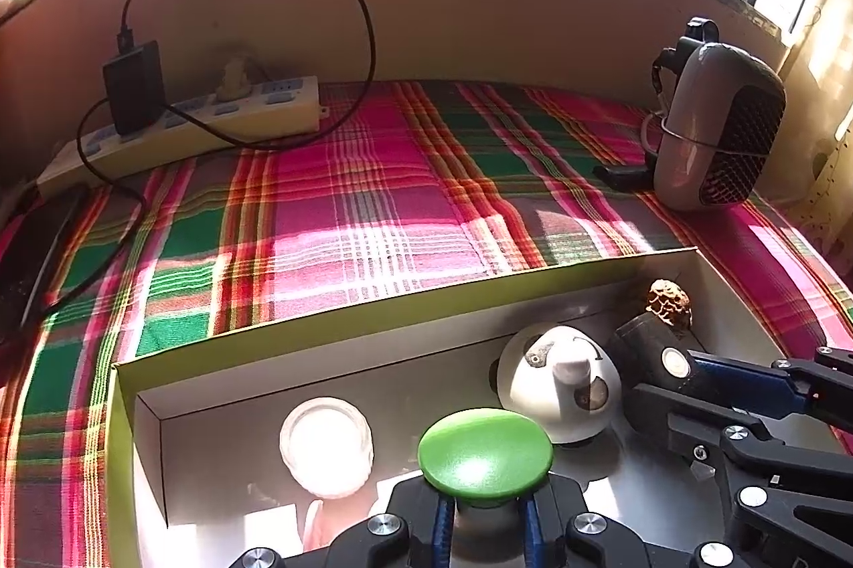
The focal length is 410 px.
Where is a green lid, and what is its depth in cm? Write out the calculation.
Position in the image: (481, 454)
Opposite edges: (422, 471), (549, 439)
Size in the image = √((549 - 422)² + (471 - 439)²) = 131 px
Physical size ≈ 3.2 cm
Distance = focal length · physical size / size in the image = 410 · 3.2 / 131 = 10.0 cm
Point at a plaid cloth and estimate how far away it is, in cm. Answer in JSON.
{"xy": [444, 182], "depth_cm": 23.6}
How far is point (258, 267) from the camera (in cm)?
16.7
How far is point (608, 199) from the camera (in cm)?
26.2
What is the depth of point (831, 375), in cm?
11.3
